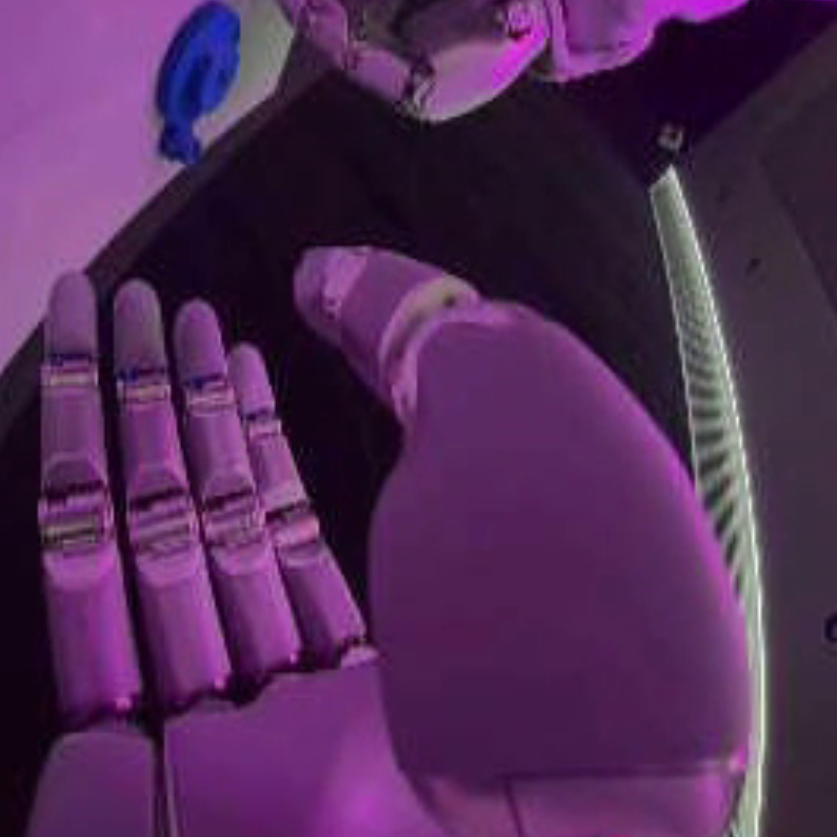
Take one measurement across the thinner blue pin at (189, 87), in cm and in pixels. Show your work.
Actual size ≈ 7.6 cm
Edges: (161, 150), (227, 7)
Apparent size = √((227 − 161)² + (150 − 7)²) = 157 px
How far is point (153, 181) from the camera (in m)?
0.232
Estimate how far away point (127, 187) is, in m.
0.206
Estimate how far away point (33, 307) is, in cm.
17.0
